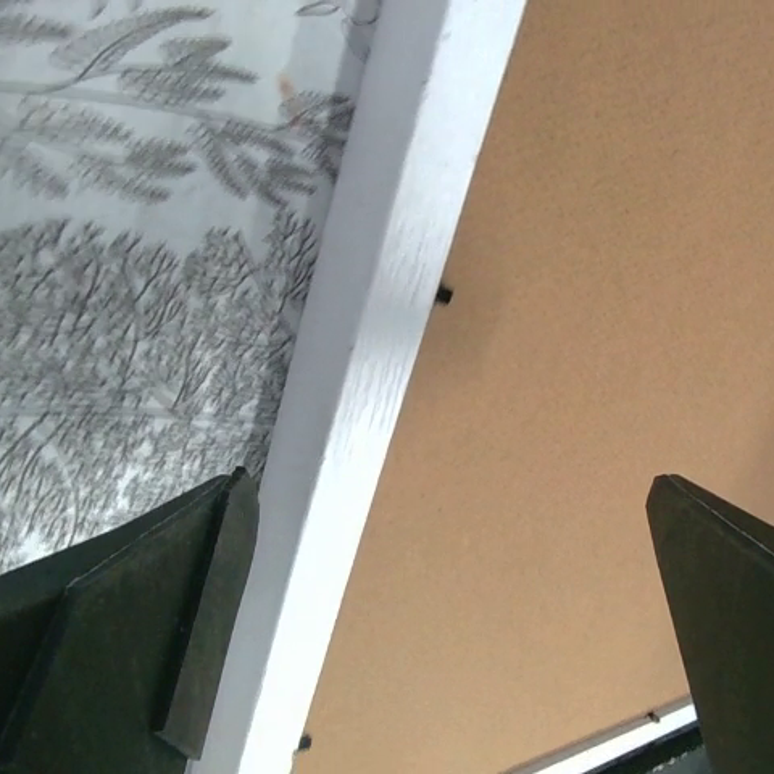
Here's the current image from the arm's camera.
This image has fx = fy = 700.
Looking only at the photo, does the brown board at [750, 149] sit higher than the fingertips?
yes

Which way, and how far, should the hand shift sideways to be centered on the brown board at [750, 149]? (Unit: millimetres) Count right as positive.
91

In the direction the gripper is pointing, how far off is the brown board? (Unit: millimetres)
113

